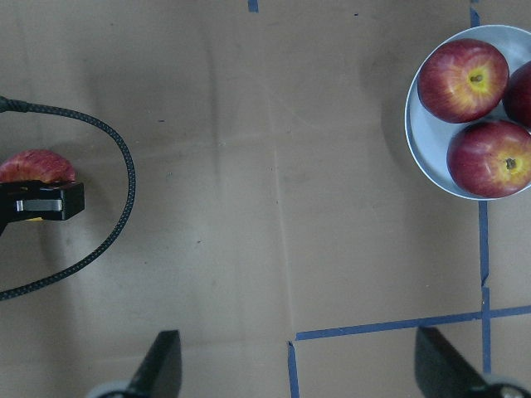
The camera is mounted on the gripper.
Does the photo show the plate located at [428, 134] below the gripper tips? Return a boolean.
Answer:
False.
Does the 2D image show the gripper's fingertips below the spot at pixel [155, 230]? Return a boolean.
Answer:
True.
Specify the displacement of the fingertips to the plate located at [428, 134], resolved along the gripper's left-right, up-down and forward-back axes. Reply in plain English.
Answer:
The plate is 16.1 cm right, 10.2 cm up and 27.2 cm forward.
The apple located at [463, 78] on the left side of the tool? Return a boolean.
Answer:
false
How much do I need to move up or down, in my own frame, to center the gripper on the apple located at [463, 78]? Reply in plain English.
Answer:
Estimate: 14.8 cm up.
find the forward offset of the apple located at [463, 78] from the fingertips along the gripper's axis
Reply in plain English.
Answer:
It's 20.8 cm.
